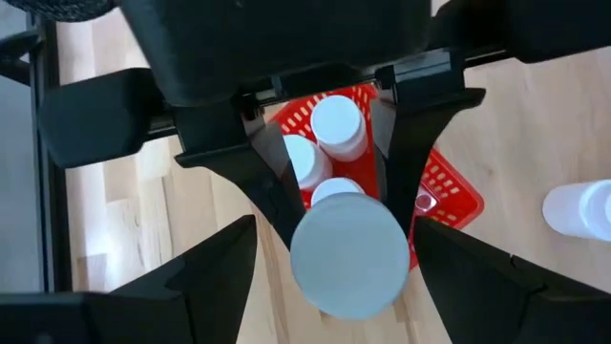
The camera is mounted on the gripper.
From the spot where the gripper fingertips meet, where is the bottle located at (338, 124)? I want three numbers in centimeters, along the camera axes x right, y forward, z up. (1.1, 10.7, 5.4)
